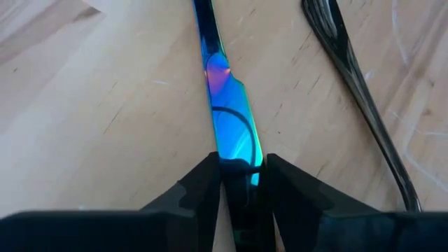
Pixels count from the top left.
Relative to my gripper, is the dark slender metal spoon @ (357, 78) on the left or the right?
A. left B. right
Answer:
B
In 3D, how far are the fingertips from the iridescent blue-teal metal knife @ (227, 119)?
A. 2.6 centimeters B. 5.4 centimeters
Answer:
A
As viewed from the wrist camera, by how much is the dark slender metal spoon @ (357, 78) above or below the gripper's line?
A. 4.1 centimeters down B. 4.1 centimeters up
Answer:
B
